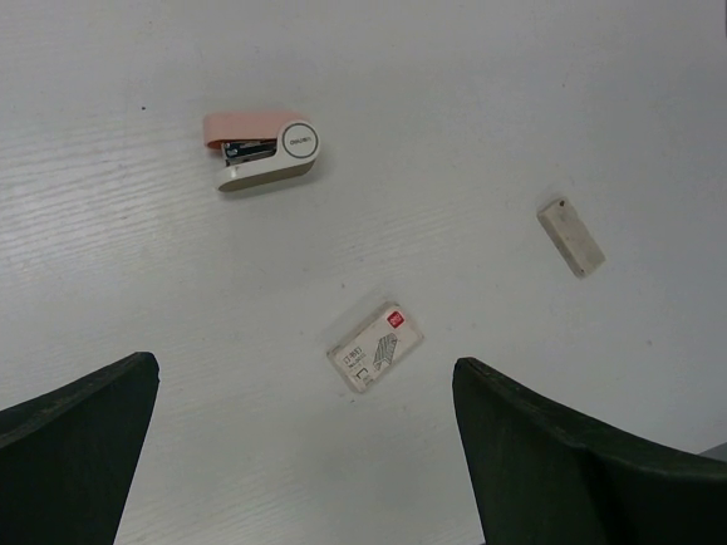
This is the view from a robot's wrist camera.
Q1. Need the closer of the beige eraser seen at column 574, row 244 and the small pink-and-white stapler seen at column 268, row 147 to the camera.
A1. small pink-and-white stapler

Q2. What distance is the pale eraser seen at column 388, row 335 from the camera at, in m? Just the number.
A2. 0.30

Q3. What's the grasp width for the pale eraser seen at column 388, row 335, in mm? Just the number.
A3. 32

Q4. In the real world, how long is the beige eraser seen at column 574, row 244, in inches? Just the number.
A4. 2

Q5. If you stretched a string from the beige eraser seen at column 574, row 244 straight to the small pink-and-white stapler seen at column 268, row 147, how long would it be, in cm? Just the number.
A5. 22

